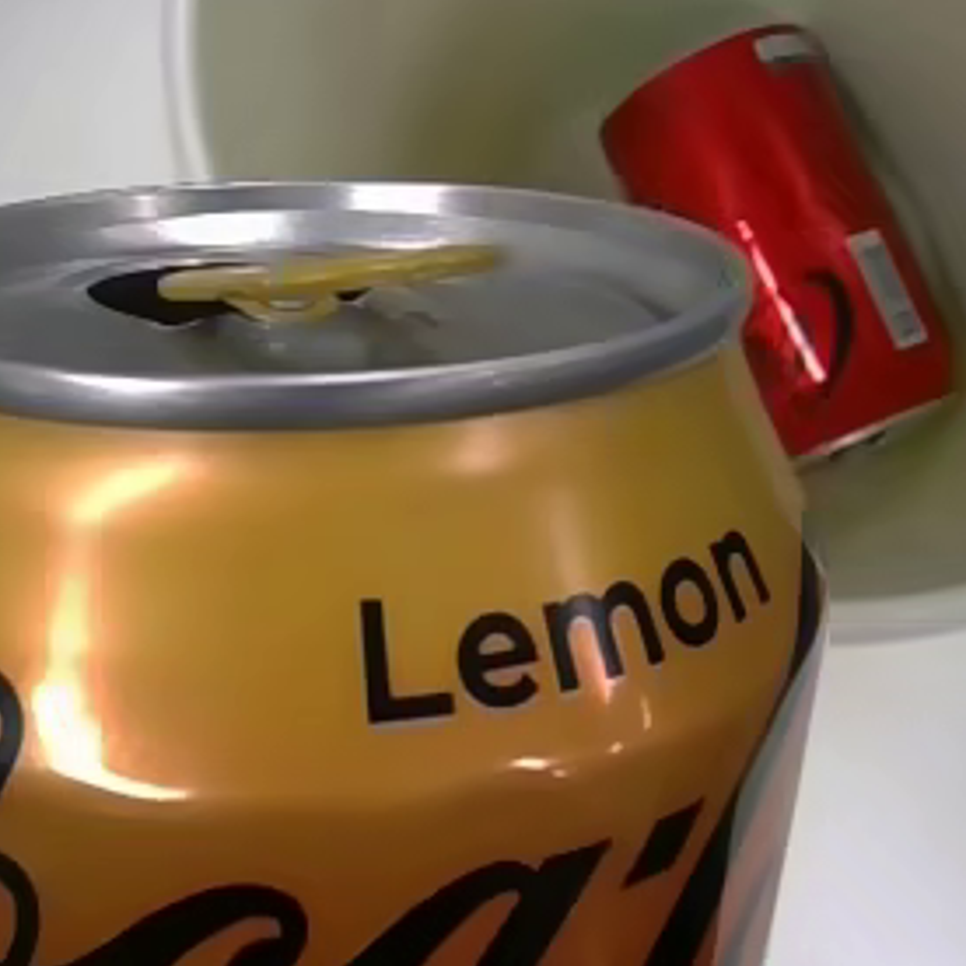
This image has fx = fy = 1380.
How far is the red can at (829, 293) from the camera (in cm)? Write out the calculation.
Physical size ≈ 11.7 cm
Edge pixels: (684, 60), (910, 422)
Size in the image = √((910 − 684)² + (422 − 60)²) = 427 px
Distance from the camera = focal length × physical size / size in the image = 1380 × 11.7 / 427 = 37.8 cm
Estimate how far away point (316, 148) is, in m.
0.295
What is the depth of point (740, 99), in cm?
37.4
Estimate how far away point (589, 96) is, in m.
0.420
